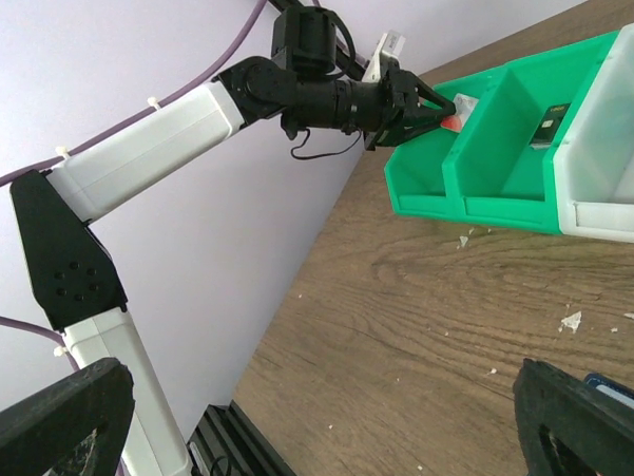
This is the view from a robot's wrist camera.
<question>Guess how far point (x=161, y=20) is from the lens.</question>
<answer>69.7 cm</answer>
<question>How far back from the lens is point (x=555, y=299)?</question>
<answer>35.7 cm</answer>
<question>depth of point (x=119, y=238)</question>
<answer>67.7 cm</answer>
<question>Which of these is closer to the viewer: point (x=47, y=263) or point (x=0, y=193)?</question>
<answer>Point (x=47, y=263)</answer>
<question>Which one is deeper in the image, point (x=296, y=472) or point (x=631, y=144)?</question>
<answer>Point (x=296, y=472)</answer>
